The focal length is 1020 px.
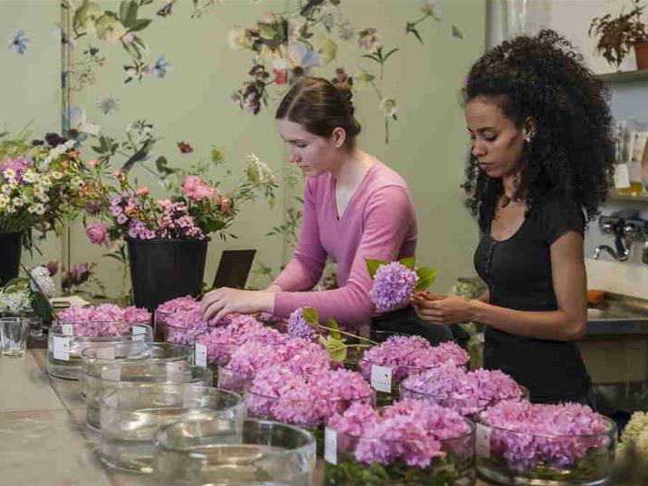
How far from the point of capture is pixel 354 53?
14.1ft

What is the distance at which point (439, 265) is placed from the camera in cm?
455

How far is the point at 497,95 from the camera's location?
2414 mm

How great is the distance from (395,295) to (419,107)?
2.67 metres

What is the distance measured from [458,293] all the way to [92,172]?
1865mm

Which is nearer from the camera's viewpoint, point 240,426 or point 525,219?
point 240,426

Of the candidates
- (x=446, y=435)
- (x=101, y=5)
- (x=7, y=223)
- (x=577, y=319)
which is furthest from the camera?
(x=101, y=5)

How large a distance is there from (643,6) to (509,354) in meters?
1.85

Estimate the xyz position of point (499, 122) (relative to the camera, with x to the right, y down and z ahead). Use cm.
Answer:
(41, -28, 240)

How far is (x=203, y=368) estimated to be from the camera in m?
1.70

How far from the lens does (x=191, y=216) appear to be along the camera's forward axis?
2.60 m

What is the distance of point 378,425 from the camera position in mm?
1232

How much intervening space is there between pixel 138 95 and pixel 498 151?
2.03 meters

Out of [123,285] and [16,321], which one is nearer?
[16,321]

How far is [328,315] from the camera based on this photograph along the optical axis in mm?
2448

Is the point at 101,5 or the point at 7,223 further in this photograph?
the point at 101,5

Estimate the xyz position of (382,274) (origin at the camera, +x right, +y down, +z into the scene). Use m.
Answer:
(0.11, 0.06, 1.88)

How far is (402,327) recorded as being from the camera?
2636 mm

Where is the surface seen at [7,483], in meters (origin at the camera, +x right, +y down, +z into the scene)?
(-0.43, 0.33, 1.38)

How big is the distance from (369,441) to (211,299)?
1.05 meters

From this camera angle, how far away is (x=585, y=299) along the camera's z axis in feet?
7.53

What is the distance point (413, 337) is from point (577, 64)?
1.01m

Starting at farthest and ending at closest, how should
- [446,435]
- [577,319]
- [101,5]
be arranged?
[101,5]
[577,319]
[446,435]
